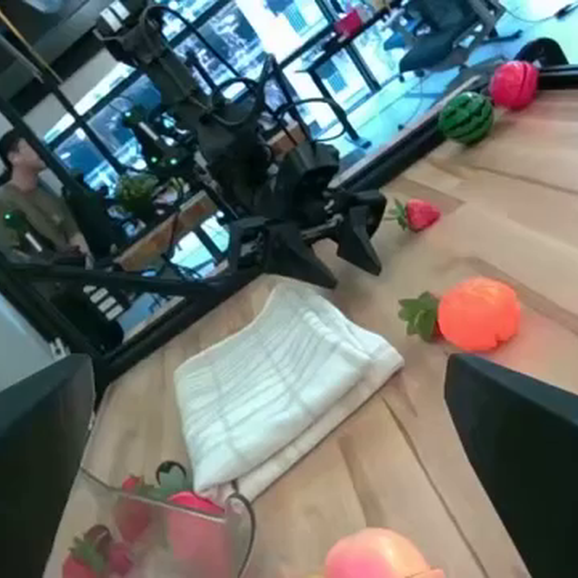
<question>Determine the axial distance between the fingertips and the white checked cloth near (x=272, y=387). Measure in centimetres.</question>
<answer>28.9 cm from the fingertips.</answer>
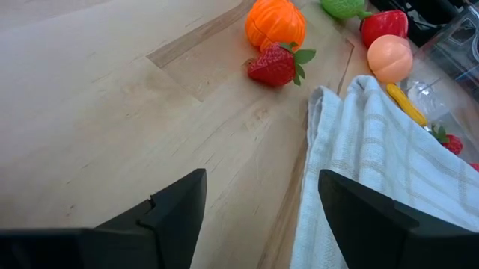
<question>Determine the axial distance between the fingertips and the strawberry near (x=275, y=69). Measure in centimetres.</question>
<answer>8.5 cm from the fingertips.</answer>
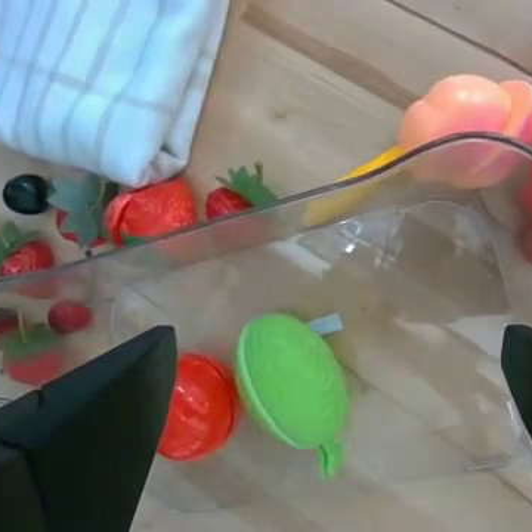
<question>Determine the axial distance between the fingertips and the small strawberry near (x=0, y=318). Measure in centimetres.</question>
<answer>16.9 cm from the fingertips.</answer>
